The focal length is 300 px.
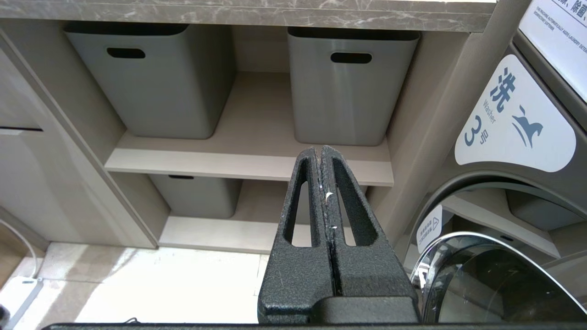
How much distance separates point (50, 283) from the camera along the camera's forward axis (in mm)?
974

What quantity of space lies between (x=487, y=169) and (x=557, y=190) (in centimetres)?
9.2

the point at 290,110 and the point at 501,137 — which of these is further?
the point at 290,110

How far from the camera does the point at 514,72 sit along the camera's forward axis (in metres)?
0.306

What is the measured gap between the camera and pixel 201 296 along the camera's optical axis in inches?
37.54

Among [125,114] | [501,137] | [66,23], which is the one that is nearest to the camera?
[501,137]

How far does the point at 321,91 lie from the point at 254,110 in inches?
11.58

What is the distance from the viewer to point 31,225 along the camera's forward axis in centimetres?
97.1

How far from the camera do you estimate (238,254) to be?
3.436 feet

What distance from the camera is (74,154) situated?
0.683m

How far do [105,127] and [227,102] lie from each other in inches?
12.98

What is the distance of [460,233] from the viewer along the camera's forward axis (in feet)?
1.377

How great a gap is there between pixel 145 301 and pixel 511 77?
108.1 cm

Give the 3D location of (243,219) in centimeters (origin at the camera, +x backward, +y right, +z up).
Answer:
(-110.5, -18.7, -19.7)

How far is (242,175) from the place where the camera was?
0.730 meters

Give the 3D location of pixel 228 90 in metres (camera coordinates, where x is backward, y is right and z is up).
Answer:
(-0.906, -0.201, 0.231)

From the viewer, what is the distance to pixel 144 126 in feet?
2.500

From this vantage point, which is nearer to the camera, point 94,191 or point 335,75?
point 335,75

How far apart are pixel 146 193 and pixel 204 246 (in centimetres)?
27.2

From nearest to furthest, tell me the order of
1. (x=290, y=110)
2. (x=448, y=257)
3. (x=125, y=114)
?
(x=448, y=257), (x=125, y=114), (x=290, y=110)

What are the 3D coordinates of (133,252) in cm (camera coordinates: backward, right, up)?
(-104.4, -56.6, -30.5)

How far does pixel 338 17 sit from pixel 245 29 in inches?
23.04

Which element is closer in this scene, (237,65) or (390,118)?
(390,118)
